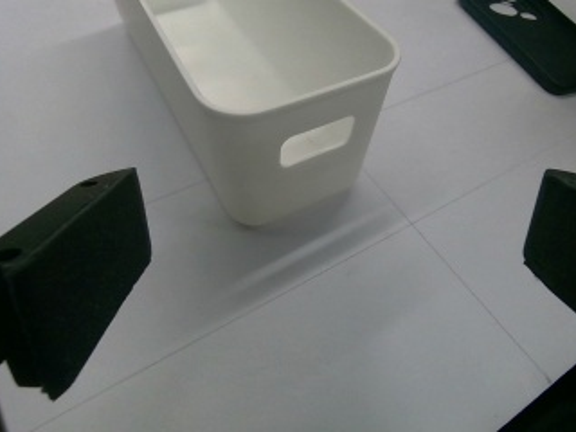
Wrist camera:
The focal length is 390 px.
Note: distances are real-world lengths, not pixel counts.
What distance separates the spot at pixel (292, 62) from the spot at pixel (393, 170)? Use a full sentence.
The spot at pixel (292, 62) and the spot at pixel (393, 170) sit about 4.3 inches from each other.
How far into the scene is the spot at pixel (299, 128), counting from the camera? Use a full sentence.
The photo places the spot at pixel (299, 128) at a depth of 6.7 inches.
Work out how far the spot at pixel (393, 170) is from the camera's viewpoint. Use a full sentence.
The spot at pixel (393, 170) has a depth from the camera of 10.2 inches.
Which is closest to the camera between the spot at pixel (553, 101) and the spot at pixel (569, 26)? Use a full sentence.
Looking at the spot at pixel (553, 101) and the spot at pixel (569, 26), the camera sits closer to the spot at pixel (553, 101).
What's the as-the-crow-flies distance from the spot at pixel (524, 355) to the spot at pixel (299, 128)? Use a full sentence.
The distance separating the spot at pixel (524, 355) and the spot at pixel (299, 128) is roughly 6.3 inches.
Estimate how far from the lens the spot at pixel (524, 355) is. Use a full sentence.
The range from the camera to the spot at pixel (524, 355) is 7.5 inches.
